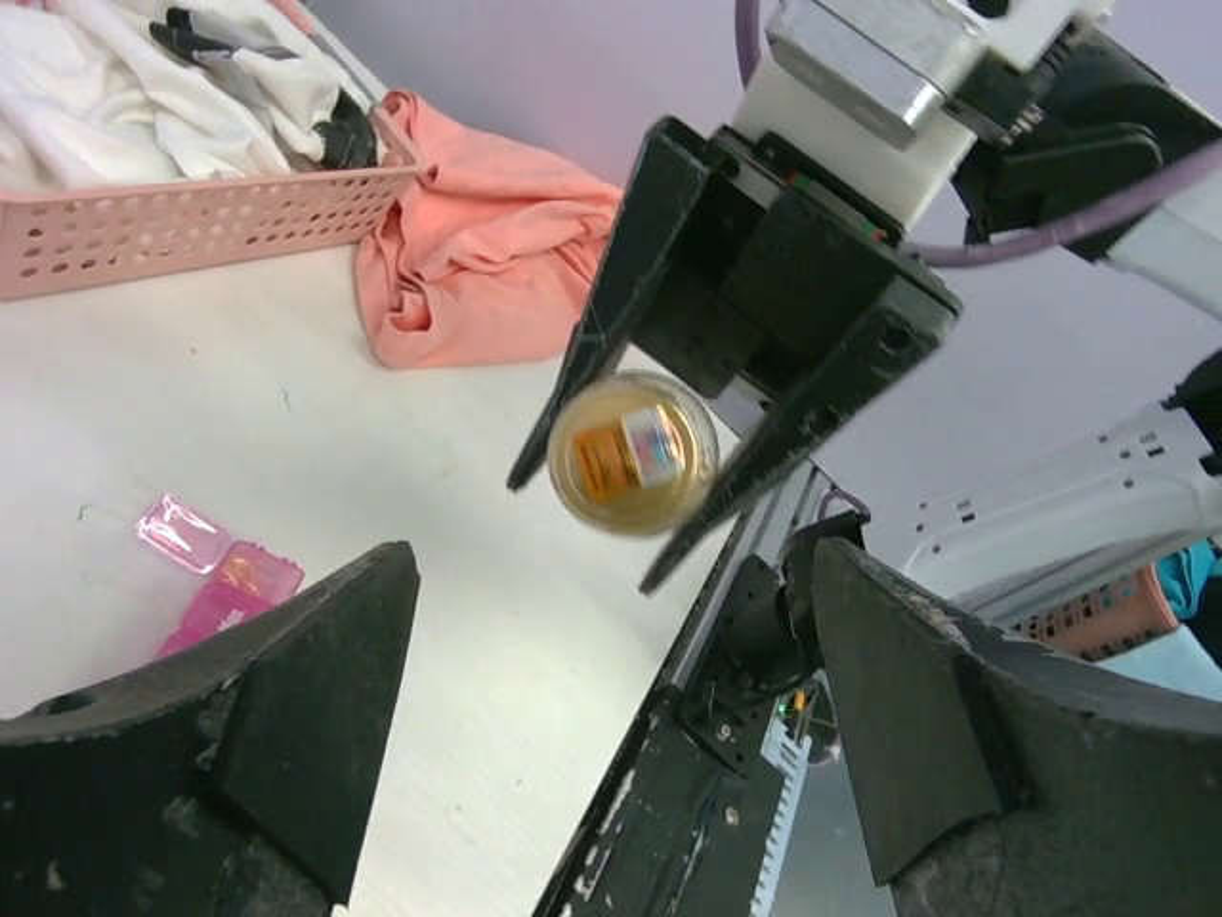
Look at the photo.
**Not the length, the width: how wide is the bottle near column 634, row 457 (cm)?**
It measures about 4.4cm.

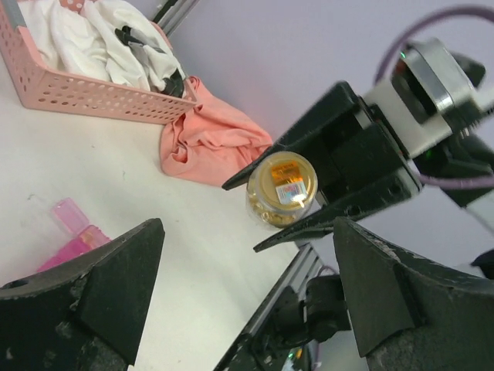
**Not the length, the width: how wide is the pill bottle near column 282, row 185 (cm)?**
It measures about 4.2cm.

